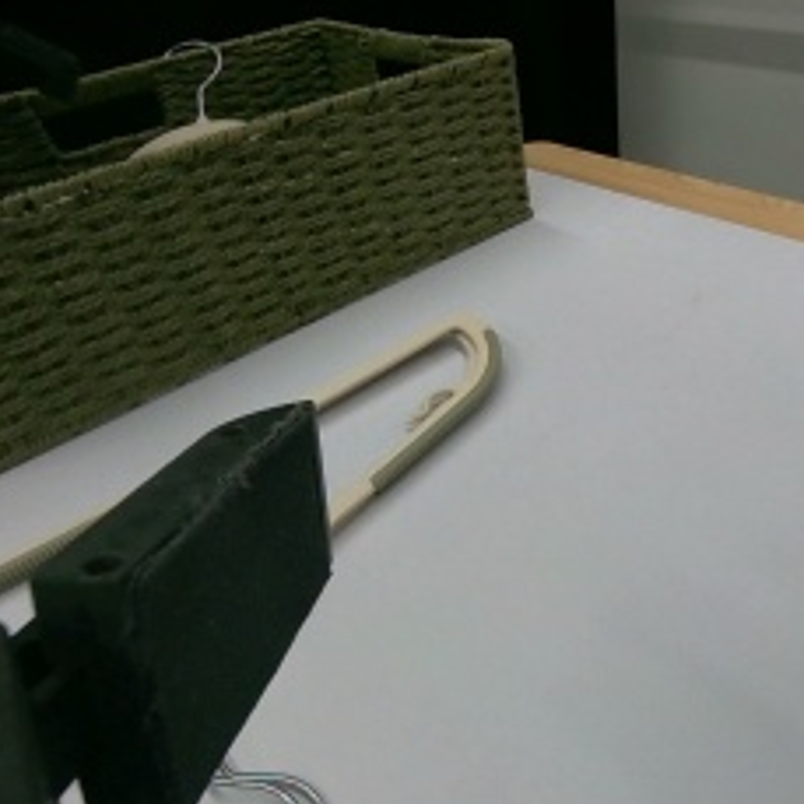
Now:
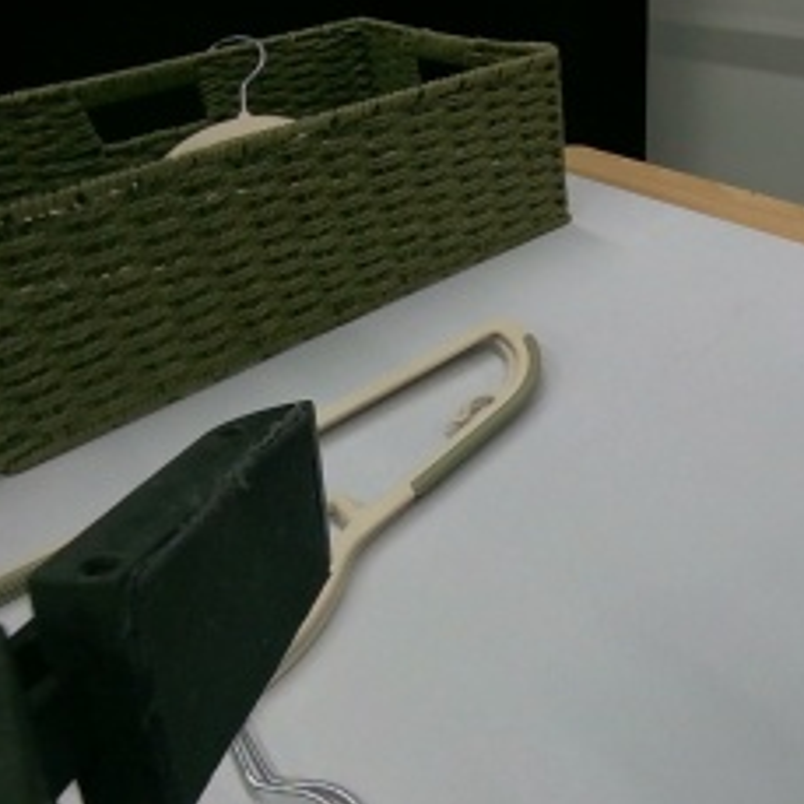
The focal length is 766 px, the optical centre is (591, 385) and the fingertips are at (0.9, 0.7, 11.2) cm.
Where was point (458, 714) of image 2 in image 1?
[419, 703]
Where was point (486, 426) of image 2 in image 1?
[446, 420]
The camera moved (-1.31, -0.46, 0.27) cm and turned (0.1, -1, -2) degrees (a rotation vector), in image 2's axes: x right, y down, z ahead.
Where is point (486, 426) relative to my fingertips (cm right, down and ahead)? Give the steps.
Match in image 1: (446, 420)
Lens distortion: small
Corrected for the turn = (446, 420) rotated by (-0.1, 1, 2) degrees = (459, 416)
Parallax in x = 459 - 486 = -27 px
Pixels from centre = 459 - 591 = -132 px
Depth = (focal length * move right - pixels from centre * move ahead) / parallax = (766 * (-1.31) - (-132) * 0.27) / (-27) = (-1003.46 - (-35.64)) / (-27) = -967.82 / (-27) = 35.8 cm
Right of the camera = (x - centre x) * depth / focal length = (486 - 591) * 35.8 / 766 = -4.9 cm
Down from the camera = (y - centre y) * depth / focal length = (426 - 385) * 35.8 / 766 = 1.9 cm
From the fingertips = (right, down, depth) - fingertips = (-4.9, 1.9, 35.8) - (0.9, 0.7, 11.2) = (-5.8, 1.2, 24.6) cm
Is that point where the fingertips would close? no
